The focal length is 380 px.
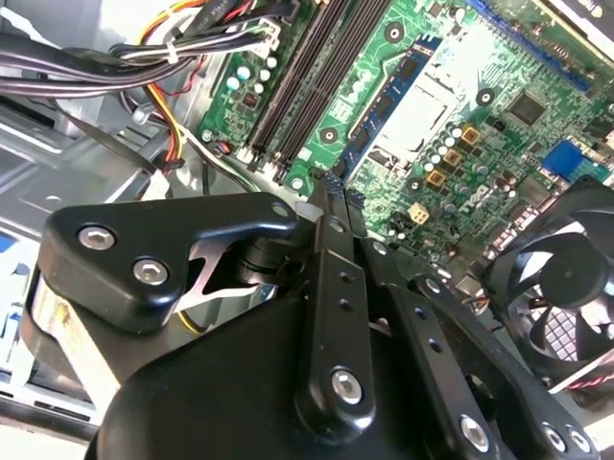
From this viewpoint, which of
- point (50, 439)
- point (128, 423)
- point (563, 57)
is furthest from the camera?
point (563, 57)

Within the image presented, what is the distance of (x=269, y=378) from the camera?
66 mm

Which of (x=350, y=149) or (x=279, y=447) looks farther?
(x=350, y=149)

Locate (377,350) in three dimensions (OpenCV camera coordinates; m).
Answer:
(0.016, 0.027, 0.085)

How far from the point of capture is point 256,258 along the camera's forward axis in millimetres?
110

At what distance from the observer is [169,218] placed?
8.9cm

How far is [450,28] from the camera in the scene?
0.226m

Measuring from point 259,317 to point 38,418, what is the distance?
0.176 meters

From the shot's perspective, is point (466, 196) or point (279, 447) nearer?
point (279, 447)

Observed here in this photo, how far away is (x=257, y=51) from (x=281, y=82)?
0.026 m

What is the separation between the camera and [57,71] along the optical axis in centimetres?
15.6

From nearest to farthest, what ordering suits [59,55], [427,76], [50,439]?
[59,55]
[50,439]
[427,76]

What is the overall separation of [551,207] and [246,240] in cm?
21.1

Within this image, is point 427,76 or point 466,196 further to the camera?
point 466,196

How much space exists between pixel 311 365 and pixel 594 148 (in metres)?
0.281

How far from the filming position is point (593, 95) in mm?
245

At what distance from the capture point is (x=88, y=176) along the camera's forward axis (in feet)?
0.586

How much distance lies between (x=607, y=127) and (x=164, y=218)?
0.944ft

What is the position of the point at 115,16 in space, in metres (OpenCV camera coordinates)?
(-0.122, -0.136, 0.242)

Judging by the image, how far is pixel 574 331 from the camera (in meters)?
0.193

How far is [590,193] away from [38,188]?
0.917 feet

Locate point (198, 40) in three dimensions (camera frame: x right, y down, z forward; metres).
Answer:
(-0.050, -0.088, 0.177)

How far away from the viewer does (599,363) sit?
6.79 inches
